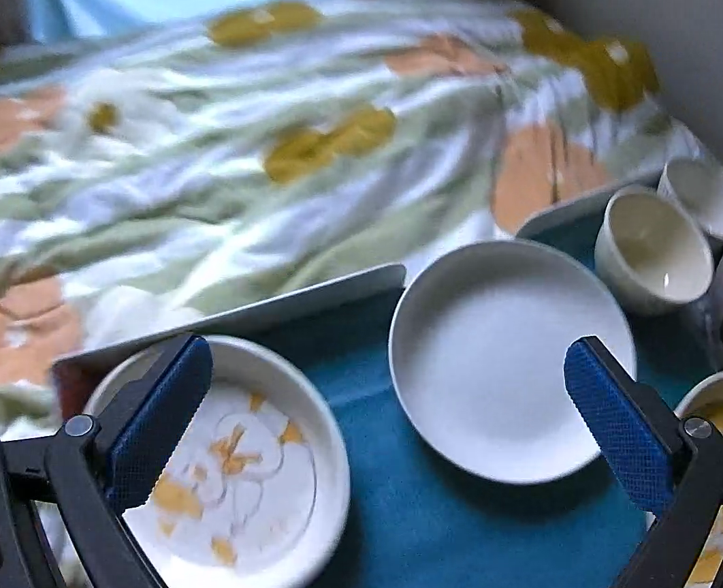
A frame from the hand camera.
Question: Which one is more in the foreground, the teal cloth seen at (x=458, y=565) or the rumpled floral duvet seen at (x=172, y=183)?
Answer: the teal cloth

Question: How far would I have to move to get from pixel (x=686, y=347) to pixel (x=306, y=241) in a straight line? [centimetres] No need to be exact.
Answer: 45 centimetres

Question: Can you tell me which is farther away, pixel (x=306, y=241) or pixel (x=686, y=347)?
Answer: pixel (x=306, y=241)

